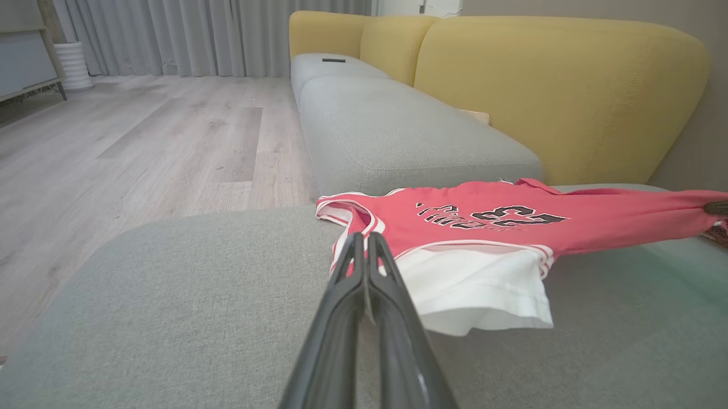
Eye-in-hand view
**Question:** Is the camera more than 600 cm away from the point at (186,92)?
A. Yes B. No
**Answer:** B. No

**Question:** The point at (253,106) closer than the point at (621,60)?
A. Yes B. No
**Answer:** B. No

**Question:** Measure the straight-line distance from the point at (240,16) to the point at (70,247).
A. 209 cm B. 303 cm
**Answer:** B. 303 cm

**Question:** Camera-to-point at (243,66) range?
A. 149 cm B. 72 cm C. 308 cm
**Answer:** C. 308 cm

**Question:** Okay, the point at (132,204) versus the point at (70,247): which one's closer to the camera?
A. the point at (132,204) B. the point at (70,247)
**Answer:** B. the point at (70,247)

